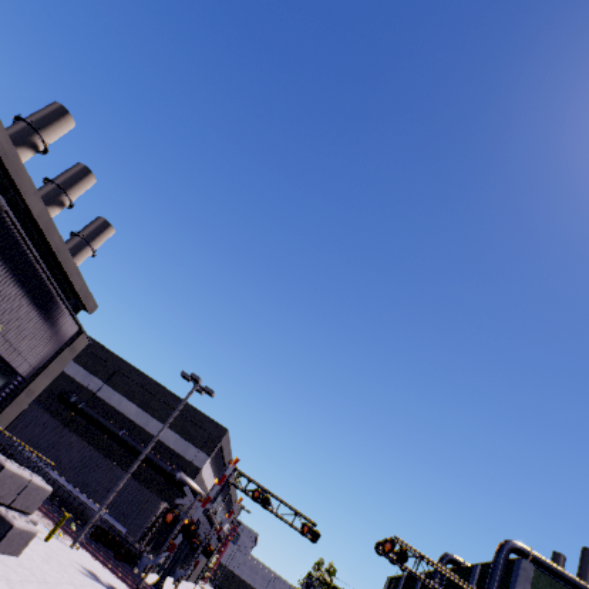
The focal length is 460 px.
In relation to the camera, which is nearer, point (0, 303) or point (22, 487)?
point (0, 303)

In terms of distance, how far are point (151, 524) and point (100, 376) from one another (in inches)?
544

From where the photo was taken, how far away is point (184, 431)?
125ft

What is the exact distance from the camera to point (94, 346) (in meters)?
41.0

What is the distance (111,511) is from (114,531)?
1.20 meters

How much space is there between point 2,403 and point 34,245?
11.4m

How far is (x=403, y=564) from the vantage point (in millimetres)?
24827

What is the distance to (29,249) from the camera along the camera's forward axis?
1373 centimetres

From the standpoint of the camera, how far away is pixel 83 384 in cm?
3940

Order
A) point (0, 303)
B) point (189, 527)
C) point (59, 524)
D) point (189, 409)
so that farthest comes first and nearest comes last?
point (189, 409) → point (189, 527) → point (59, 524) → point (0, 303)

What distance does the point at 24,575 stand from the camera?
13.9 meters

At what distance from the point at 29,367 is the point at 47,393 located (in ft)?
82.8

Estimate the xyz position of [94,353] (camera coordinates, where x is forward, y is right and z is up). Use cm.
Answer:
(4060, -1752, -488)

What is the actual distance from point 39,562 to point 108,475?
624 inches

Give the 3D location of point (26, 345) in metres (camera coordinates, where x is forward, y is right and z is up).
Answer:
(15.95, -9.24, -1.63)

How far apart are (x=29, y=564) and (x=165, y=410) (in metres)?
23.6

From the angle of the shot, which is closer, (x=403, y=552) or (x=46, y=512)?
(x=403, y=552)

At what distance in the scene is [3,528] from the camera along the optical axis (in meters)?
13.9

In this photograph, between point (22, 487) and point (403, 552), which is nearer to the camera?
point (22, 487)

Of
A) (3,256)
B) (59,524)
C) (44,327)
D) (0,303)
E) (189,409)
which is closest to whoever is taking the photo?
(3,256)

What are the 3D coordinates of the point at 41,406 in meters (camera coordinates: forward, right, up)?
(38.24, -20.59, -8.81)

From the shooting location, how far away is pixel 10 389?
16443 millimetres

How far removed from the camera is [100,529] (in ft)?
98.4
